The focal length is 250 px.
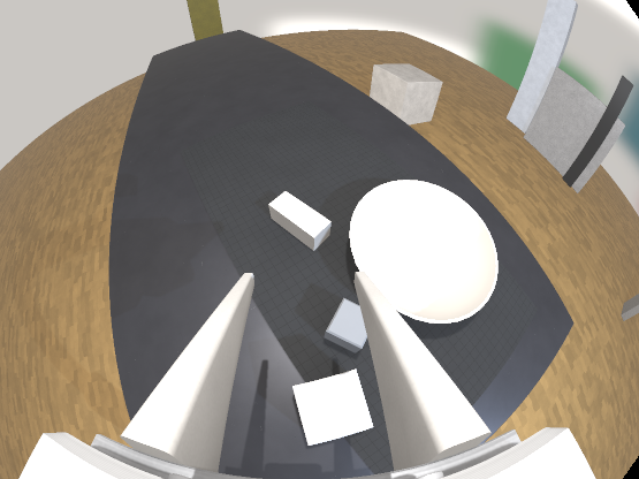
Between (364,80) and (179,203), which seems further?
(364,80)

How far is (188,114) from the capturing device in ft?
1.419

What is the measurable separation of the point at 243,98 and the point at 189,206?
31.0cm

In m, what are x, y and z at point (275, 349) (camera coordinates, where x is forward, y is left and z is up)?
(0.207, 0.038, -0.099)

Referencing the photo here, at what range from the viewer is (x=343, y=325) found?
188 mm

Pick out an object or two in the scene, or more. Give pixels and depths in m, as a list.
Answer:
- cube (332, 408): 0.142 m
- bowl (424, 250): 0.259 m
- block (348, 327): 0.187 m

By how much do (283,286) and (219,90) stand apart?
521 millimetres

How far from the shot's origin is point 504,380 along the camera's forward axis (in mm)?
184

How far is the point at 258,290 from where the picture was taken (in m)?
0.234

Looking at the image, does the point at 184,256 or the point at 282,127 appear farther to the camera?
the point at 282,127

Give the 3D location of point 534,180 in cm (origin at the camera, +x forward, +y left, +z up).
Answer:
(136.3, -163.6, 43.5)

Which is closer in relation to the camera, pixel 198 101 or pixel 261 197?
pixel 261 197

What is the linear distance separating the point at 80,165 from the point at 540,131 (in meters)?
4.112

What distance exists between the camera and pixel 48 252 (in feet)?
3.004

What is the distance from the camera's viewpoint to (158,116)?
0.440 m

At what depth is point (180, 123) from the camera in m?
0.412

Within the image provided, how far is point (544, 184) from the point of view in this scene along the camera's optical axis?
4.426ft

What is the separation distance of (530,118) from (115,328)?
2983 millimetres
